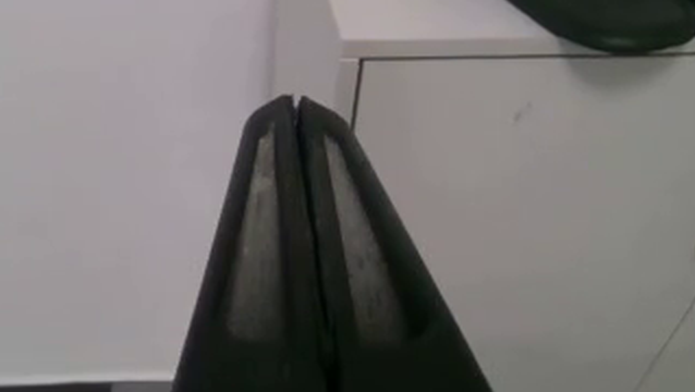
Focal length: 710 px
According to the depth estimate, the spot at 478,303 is 402 mm from the camera.
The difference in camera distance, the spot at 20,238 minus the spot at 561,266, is 234 mm.
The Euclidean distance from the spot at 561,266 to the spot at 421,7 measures 168 mm.
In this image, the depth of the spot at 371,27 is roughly 281 mm.
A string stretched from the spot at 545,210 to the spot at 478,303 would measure 72 mm.
